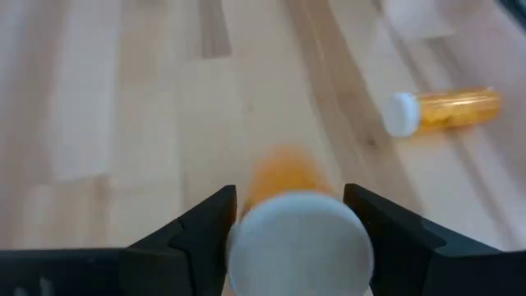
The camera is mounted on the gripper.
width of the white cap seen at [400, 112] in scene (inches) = 0.8
